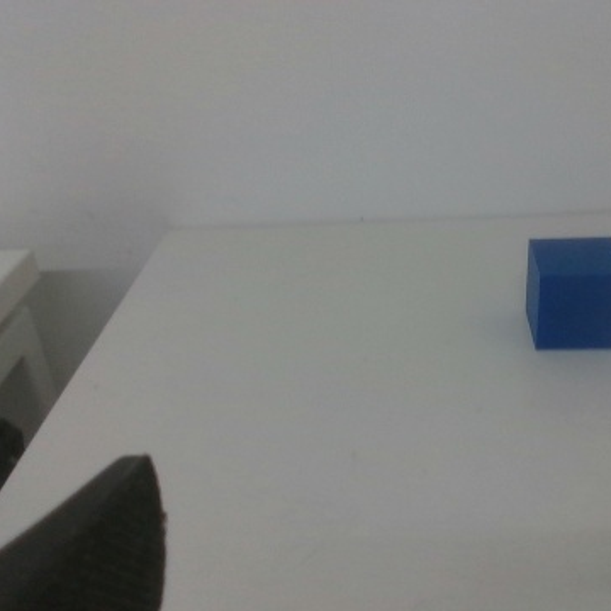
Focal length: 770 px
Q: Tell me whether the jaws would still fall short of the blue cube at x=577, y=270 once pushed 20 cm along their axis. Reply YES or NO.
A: YES
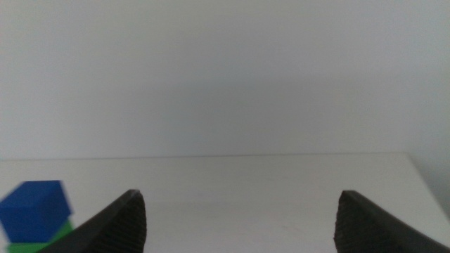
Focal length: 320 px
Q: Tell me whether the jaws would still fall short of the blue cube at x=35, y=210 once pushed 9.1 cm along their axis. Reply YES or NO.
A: YES
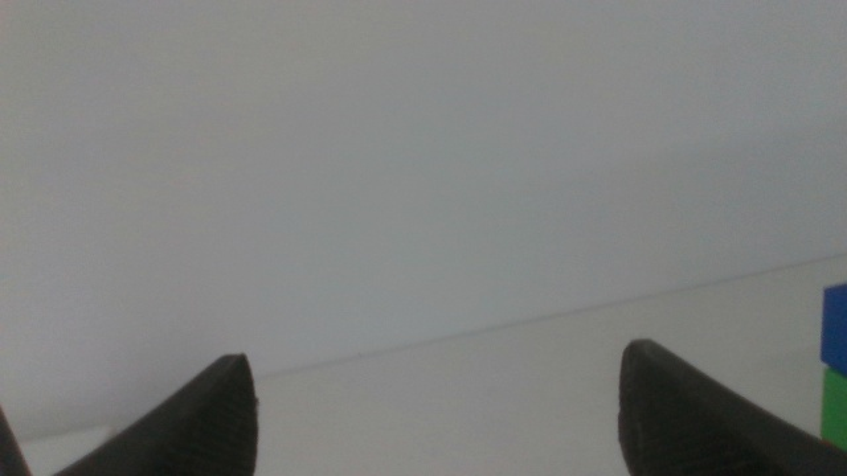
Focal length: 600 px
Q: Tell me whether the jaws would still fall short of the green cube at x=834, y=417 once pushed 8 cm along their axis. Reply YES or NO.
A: YES
